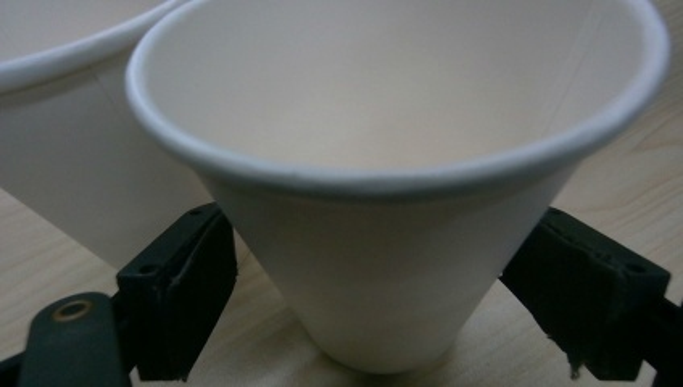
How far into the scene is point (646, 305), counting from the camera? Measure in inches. Estimated at 2.4 inches.
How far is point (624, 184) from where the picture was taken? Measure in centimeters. That's 17.3 centimeters.
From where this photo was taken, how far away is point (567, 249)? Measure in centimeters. The depth is 6.9 centimeters.
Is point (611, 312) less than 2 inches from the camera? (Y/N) N
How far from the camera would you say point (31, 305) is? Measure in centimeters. It's 14.7 centimeters away.
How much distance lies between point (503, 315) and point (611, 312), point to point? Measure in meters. Best guess: 0.074 meters.
